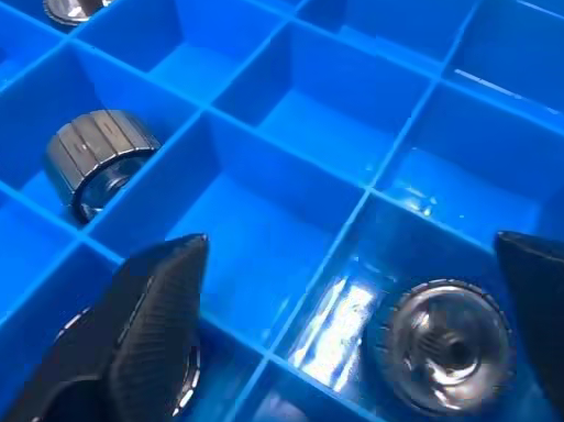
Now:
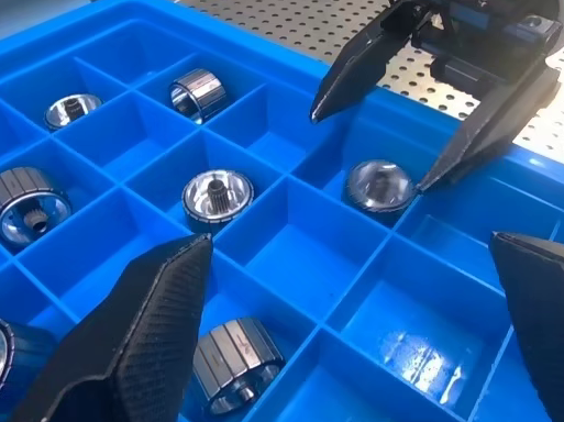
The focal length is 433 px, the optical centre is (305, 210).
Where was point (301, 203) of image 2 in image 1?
[193, 5]
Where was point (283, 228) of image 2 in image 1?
[179, 44]
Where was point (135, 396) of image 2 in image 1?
on the gripper
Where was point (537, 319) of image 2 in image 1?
on the gripper
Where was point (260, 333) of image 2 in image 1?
[137, 127]
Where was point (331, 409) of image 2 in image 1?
[234, 215]
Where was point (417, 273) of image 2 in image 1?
[325, 66]
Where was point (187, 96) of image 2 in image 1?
out of view
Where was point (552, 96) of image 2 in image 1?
out of view
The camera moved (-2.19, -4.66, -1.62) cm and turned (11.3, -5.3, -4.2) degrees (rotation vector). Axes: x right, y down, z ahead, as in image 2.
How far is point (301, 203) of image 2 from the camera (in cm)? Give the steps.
Same point in image 1: (193, 5)
Lens distortion: small
Corrected for the turn = (193, 5) rotated by (-11.3, 5.3, 4.2) degrees = (252, 99)
Shift in y = 99 - 203 = -104 px
Pixels from centre = 99 - 210 = -111 px
Depth = (focal length × move down - pixels from centre × move ahead) / shift = (433 × (-4.66) - (-111) × (-1.62)) / (-104) = (-2017.78 - 179.82) / (-104) = -2197.6 / (-104) = 21.1 cm
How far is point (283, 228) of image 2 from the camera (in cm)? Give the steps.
Same point in image 1: (179, 44)
Lens distortion: small
Corrected for the turn = (179, 44) rotated by (-11.3, 5.3, 4.2) degrees = (236, 132)
Shift in y = 132 - 228 = -96 px
Pixels from centre = 132 - 210 = -78 px
Depth = (focal length × move down - pixels from centre × move ahead) / shift = (433 × (-4.66) - (-78) × (-1.62)) / (-96) = (-2017.78 - 126.36) / (-96) = -2144.14 / (-96) = 22.3 cm
